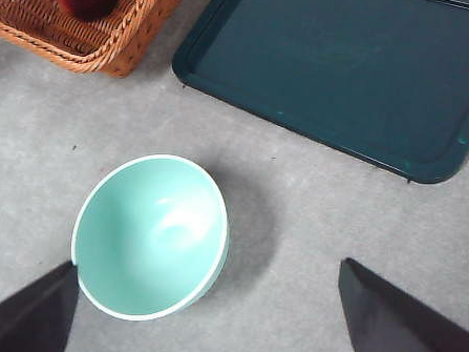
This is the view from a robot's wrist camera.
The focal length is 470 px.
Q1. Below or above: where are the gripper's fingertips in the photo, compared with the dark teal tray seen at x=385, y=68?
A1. below

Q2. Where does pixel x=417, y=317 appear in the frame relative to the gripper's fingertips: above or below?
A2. below

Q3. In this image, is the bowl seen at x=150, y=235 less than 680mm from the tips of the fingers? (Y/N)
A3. Y

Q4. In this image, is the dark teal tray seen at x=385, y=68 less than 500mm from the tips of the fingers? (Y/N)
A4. Y

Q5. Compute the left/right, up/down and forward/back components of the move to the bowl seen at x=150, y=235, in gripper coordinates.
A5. left by 49mm, down by 127mm, forward by 239mm

